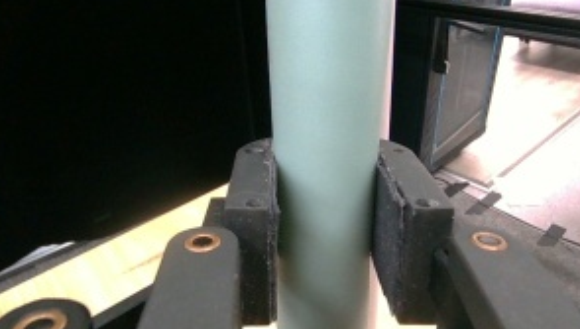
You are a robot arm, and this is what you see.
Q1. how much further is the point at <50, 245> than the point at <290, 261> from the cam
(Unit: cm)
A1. 110.1cm

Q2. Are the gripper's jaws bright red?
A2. No, they're black

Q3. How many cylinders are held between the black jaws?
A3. Just one

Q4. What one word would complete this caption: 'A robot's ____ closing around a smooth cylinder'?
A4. Gripper

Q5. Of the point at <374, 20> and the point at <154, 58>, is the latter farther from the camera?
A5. yes

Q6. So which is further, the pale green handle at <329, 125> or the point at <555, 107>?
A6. the point at <555, 107>

